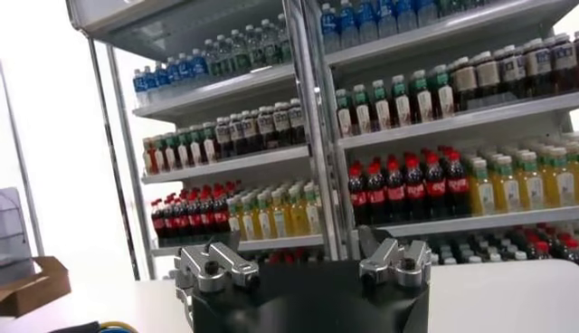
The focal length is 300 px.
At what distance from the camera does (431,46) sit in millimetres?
1246

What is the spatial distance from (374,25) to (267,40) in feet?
1.454

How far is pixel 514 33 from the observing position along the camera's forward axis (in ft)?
4.063

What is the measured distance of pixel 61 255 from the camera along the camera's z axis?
8.544ft

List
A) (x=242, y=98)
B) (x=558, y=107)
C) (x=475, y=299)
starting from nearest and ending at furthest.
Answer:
(x=475, y=299), (x=558, y=107), (x=242, y=98)

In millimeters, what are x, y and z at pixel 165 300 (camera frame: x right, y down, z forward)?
(-289, 296, 676)

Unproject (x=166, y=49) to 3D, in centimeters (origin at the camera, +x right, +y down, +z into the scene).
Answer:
(-74.3, -70.8, 174.9)

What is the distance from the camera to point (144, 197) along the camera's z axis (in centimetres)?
228.5

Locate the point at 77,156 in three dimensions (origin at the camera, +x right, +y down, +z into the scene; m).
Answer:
(-1.772, -0.116, 2.448)

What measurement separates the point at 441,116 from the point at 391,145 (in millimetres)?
324

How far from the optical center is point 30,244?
2.705 metres

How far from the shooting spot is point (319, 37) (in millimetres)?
1136

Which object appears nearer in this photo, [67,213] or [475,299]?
[475,299]

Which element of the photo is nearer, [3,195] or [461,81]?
[461,81]

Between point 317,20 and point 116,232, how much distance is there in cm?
223.8

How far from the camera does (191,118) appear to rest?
1.753 meters

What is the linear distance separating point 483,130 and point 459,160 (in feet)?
1.117

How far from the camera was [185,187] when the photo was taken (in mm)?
1806

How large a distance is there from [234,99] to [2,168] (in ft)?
8.523

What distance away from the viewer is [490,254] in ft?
3.472

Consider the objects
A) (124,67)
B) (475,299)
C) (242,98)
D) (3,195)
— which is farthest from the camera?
(3,195)

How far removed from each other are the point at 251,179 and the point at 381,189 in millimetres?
749

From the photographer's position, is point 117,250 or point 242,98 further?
point 117,250
